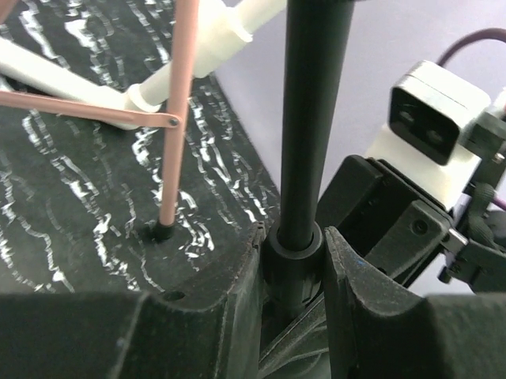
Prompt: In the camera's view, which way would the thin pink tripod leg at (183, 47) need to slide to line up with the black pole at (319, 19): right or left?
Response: right

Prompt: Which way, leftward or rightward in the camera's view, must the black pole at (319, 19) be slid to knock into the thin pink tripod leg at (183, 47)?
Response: leftward

